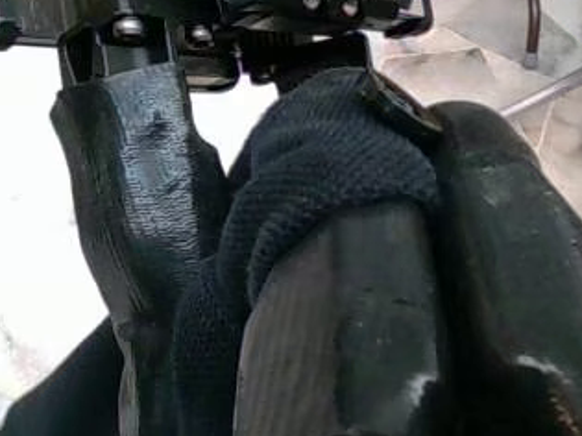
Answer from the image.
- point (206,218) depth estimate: 125mm
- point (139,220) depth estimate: 123mm
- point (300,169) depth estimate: 70mm
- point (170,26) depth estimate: 129mm
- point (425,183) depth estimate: 70mm
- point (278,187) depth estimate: 70mm
